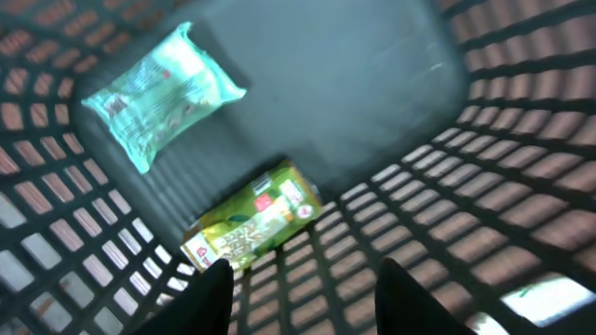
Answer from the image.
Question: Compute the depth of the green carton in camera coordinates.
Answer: 27.9cm

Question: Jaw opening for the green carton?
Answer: 6.5cm

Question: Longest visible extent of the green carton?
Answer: 13.2cm

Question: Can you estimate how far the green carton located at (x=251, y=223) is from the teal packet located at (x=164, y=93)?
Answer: 14.0cm

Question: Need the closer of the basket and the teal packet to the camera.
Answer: the basket

